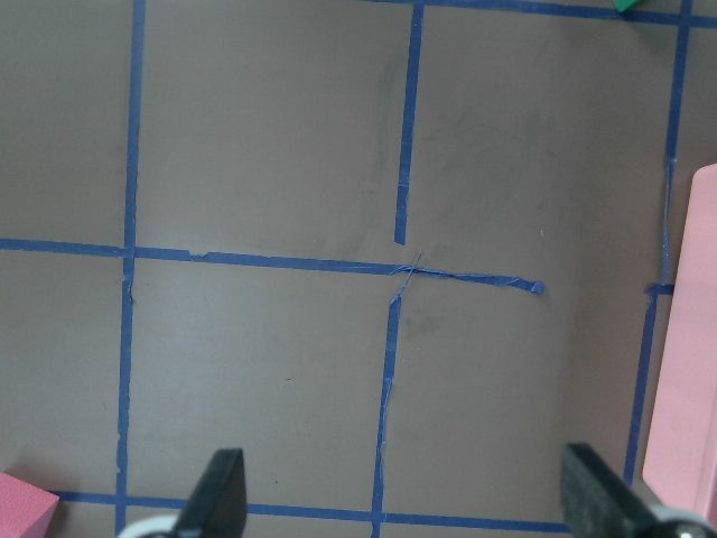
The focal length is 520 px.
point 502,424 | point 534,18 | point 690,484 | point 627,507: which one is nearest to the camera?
point 627,507

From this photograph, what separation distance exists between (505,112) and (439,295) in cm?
17.2

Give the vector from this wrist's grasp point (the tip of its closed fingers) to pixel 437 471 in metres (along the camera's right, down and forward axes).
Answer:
(0.061, 0.131, 0.329)

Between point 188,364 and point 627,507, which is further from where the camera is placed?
point 188,364

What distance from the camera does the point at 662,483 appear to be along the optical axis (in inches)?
17.93

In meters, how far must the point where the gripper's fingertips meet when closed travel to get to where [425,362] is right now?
0.32

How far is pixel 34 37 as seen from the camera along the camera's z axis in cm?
45.0

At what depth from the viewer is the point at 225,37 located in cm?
45.0

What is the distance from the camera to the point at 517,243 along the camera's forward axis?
47.0 centimetres

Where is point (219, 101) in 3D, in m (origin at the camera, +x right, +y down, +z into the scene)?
(-0.123, -0.149, 0.456)

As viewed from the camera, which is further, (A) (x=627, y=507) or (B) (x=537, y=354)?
(B) (x=537, y=354)

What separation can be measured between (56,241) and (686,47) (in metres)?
0.58

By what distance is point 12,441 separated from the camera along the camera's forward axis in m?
0.48

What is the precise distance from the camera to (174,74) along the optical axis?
0.45 m

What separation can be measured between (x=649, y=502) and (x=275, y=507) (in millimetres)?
357

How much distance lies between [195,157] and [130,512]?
339mm

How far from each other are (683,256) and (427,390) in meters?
0.26

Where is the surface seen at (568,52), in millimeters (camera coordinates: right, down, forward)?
(182, -191, 453)

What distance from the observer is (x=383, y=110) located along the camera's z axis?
45.7 cm

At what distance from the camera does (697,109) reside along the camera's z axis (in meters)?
0.46

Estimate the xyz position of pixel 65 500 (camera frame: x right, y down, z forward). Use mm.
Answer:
(-279, 218, 490)

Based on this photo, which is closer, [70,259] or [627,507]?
[627,507]

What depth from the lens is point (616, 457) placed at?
48.9 centimetres

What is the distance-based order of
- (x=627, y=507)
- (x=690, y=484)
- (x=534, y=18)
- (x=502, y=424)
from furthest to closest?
(x=502, y=424) > (x=534, y=18) > (x=690, y=484) > (x=627, y=507)

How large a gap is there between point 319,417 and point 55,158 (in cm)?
33.2

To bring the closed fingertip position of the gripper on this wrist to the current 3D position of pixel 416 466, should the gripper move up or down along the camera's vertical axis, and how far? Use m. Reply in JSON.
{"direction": "down", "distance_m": 0.126}

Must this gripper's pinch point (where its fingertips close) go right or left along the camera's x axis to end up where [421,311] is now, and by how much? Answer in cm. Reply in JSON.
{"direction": "right", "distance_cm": 4.4}
